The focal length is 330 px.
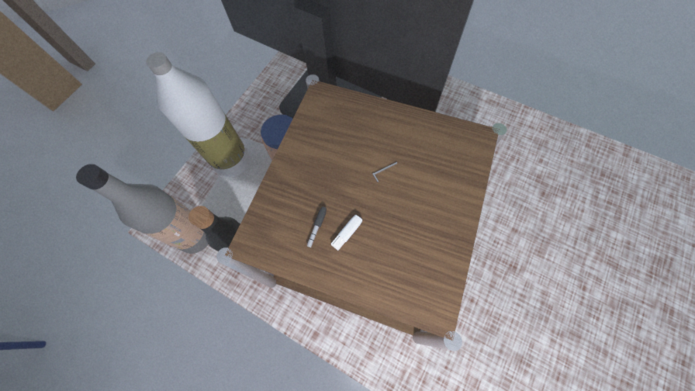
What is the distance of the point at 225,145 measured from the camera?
65.9 centimetres

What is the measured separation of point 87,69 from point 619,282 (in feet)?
8.63

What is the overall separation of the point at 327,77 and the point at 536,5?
81.12 inches

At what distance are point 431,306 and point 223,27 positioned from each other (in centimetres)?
224.0

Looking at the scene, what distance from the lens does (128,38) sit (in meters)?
2.07

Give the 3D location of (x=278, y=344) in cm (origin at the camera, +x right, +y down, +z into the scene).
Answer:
(-28.4, 61.4, 136.3)

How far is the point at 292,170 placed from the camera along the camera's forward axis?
1.572 feet

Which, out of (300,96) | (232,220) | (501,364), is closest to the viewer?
(232,220)

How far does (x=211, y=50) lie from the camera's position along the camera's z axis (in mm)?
2004

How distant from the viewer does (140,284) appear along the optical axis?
147.8 centimetres

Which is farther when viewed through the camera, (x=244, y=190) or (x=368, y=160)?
(x=244, y=190)

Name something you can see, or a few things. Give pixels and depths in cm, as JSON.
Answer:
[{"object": "bottle", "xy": [146, 209], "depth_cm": 51.0}, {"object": "plug", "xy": [347, 232], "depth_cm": 42.9}, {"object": "monitor", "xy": [361, 43], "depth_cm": 59.4}]

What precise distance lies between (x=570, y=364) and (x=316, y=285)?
1.676 ft

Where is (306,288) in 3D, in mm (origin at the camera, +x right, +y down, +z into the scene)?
(-82, 183, 652)

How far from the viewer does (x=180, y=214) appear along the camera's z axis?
0.58 m

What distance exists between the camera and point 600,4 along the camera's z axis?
203.8cm

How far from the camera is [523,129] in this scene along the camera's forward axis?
782 millimetres

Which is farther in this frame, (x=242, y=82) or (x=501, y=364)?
(x=242, y=82)
